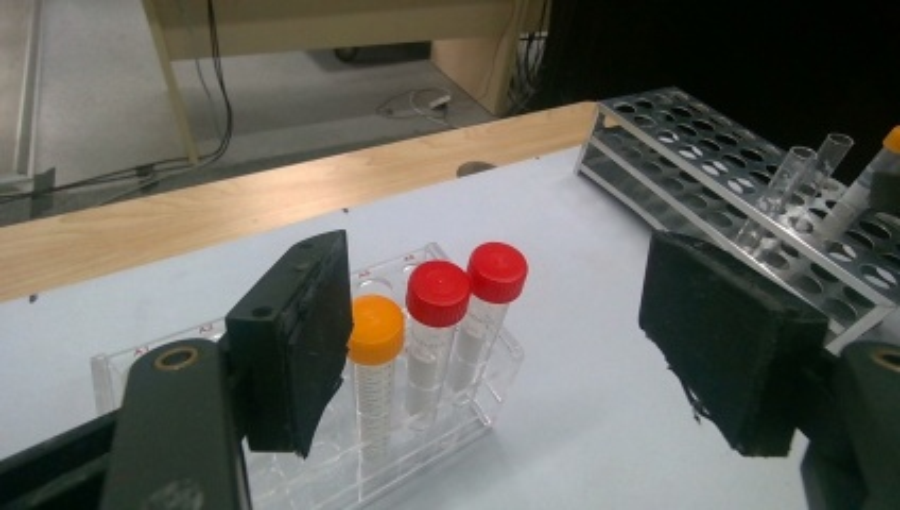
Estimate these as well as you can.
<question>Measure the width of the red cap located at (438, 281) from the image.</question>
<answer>1.9 cm</answer>
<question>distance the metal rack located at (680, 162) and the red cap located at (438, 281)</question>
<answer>27.3 cm</answer>
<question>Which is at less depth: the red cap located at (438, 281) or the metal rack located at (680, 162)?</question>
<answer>The red cap</answer>
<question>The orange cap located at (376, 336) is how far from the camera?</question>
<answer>14.1 cm</answer>
